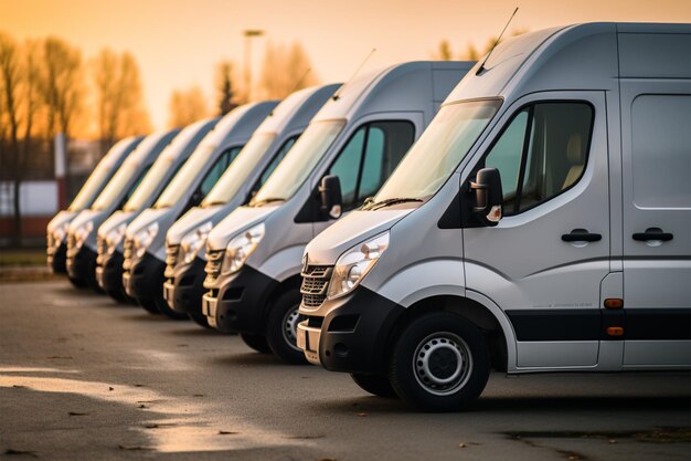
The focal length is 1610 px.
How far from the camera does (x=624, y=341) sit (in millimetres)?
11391

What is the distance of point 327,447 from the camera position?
9.61m

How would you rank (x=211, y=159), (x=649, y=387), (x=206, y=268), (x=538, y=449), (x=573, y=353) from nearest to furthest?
(x=538, y=449) < (x=573, y=353) < (x=649, y=387) < (x=206, y=268) < (x=211, y=159)

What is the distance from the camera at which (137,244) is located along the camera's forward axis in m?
21.3

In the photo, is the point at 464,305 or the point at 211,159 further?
the point at 211,159

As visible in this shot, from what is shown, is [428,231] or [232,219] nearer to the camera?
[428,231]

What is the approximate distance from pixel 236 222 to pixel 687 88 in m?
5.50

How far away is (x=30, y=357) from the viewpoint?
16.2 meters

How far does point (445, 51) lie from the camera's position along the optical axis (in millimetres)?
60625

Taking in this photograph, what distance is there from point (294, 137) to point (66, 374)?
177 inches

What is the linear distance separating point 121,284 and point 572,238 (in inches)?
538

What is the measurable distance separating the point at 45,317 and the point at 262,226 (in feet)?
26.1

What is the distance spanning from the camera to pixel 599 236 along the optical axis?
11.4 m

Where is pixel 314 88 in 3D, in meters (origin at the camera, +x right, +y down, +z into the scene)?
(-0.35, -1.56, 17.86)

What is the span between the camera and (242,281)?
15078 mm

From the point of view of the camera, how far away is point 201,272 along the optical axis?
17.6 meters

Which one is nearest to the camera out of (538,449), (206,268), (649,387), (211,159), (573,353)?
(538,449)

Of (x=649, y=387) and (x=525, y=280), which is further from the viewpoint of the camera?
(x=649, y=387)

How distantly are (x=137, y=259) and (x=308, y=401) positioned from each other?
9309 mm

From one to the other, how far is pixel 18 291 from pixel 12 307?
5.52 meters

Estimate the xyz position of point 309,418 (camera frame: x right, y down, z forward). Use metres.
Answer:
(-0.25, 1.29, 11.05)

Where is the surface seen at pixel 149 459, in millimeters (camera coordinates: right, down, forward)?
(-1117, 1303, 9195)

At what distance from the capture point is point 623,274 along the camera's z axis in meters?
11.5
